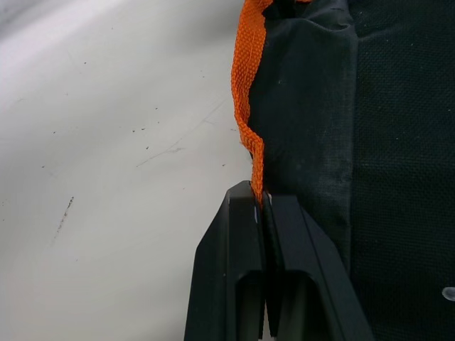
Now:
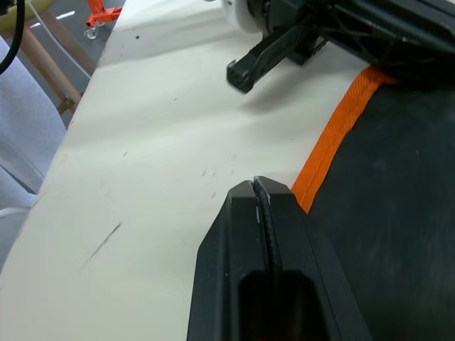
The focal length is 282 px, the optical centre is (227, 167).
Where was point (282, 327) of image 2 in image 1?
on the gripper
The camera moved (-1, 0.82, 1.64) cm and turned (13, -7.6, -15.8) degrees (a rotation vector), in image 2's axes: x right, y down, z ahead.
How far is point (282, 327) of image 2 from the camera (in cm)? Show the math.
Same point in image 1: it moves with the camera, so can't triangulate
Estimated depth ≈ 6.1 cm
